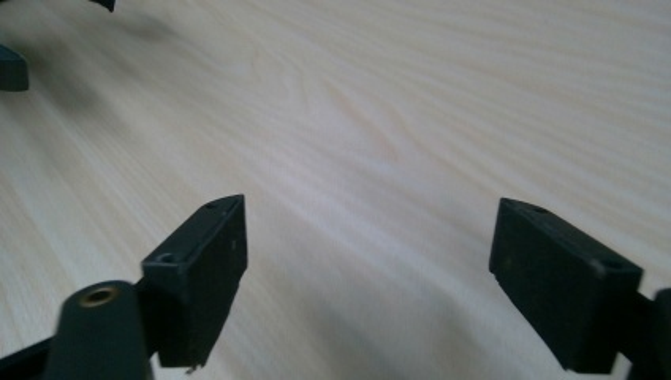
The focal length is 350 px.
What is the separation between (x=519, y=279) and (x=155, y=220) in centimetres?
14.2

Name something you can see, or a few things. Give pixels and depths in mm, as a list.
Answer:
- pale wood-grain desk [412, 111]: 178 mm

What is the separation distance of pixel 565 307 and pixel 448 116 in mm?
123

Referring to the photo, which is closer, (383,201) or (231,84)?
(383,201)

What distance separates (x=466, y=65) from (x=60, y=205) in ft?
0.726

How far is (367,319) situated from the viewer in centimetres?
12.2

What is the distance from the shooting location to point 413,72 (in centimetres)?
19.6

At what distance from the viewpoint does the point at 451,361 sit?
0.113 metres

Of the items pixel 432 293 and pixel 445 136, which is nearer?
pixel 432 293

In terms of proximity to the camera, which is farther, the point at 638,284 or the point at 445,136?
the point at 445,136

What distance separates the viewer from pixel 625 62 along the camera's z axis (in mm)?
191

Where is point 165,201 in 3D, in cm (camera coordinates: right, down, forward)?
(-7.7, 0.6, 15.6)

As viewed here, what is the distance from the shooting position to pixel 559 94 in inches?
7.07

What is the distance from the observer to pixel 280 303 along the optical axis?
0.127 meters

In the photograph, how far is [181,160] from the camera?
0.170 m

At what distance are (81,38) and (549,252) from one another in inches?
11.97

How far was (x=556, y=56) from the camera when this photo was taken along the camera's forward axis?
0.647 ft

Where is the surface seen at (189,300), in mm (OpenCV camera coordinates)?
(-27, 20, 63)
